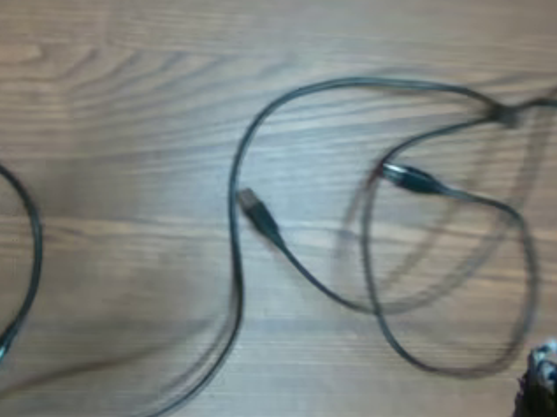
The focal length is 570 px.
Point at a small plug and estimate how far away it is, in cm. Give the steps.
Position in the image: (255, 210)
Endpoints: (241, 190), (281, 245)
Apparent size = √((281 - 241)² + (245 - 190)²) = 68 px
Real size ≈ 5.1 cm
Distance = focal length × real size / apparent size = 570 × 5.1 / 68 = 42.8 cm
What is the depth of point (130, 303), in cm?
40.9
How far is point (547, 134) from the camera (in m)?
0.459
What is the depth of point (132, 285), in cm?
41.0
